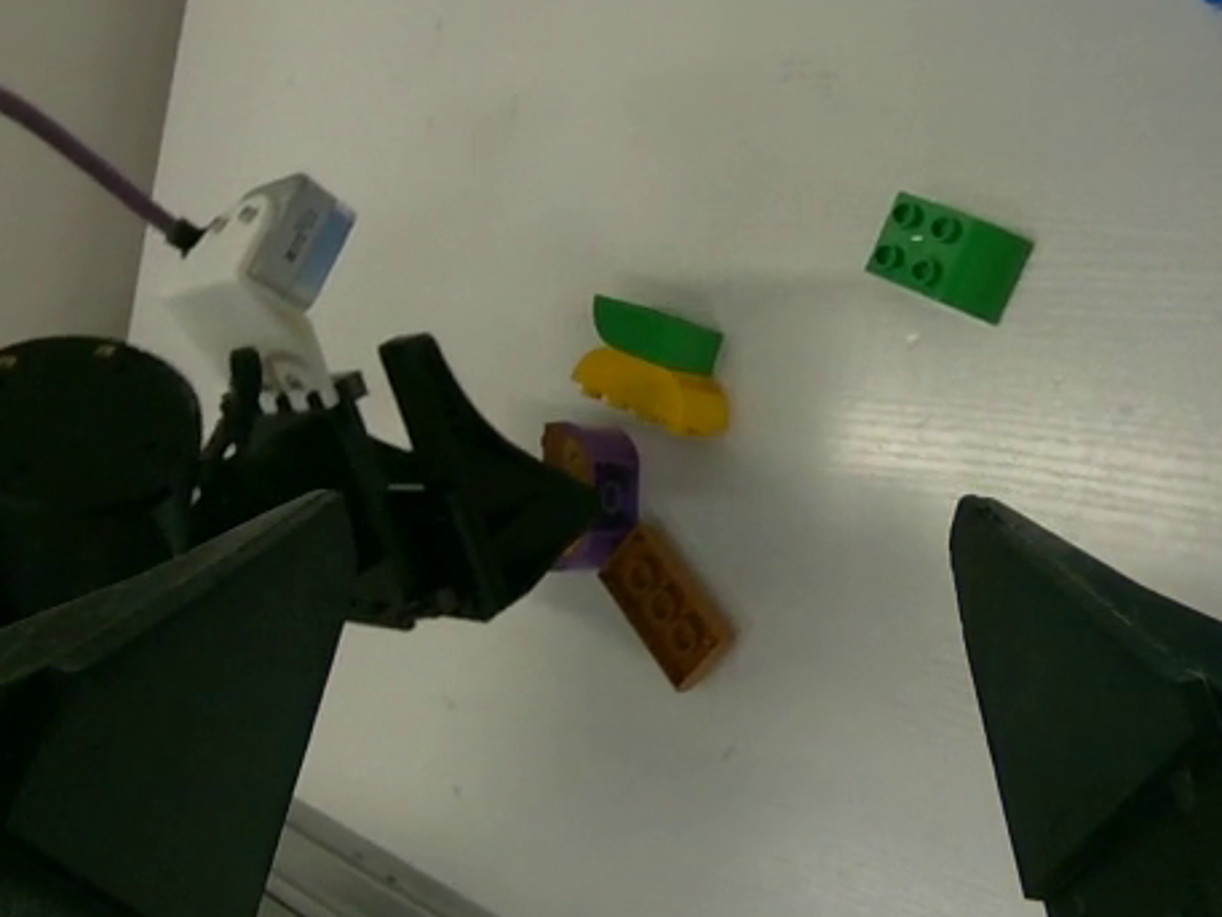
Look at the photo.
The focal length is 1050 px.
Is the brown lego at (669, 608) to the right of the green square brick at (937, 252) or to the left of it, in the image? left
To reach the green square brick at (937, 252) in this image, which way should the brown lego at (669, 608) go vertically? up
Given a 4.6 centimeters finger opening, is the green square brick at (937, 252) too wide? nope
